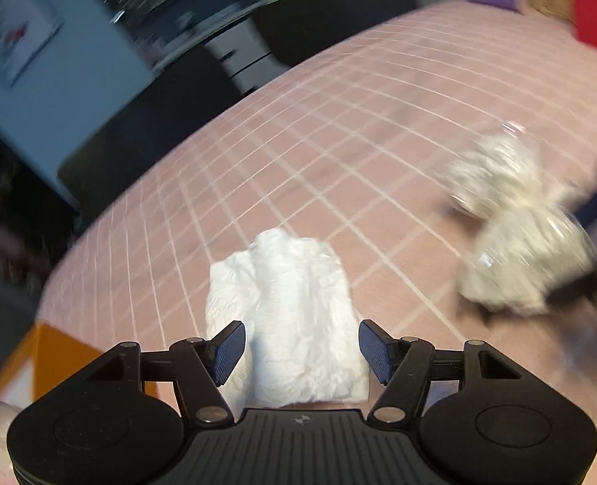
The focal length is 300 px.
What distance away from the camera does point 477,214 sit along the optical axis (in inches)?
6.51

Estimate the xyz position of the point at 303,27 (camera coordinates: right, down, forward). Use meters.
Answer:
(0.008, -0.458, 0.526)

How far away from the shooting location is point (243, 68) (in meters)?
1.564

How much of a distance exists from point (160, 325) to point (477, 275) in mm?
269

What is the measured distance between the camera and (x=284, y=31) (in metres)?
0.527

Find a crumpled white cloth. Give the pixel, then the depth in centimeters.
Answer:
(288, 308), 18.0 centimeters

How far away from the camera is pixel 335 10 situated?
0.513 m

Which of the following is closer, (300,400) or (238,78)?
(300,400)

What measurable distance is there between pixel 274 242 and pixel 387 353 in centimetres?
12.6

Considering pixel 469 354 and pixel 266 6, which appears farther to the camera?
pixel 266 6

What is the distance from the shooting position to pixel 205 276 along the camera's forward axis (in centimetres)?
27.6

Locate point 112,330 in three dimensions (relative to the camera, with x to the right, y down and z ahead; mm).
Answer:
(-217, 100, 294)

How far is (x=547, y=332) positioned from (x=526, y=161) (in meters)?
0.104

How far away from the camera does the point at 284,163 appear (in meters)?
0.327

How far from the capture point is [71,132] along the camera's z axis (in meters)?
1.240

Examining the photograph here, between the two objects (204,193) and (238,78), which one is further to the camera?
(238,78)

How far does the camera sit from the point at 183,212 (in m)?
0.359

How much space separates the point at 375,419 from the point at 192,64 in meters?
0.606
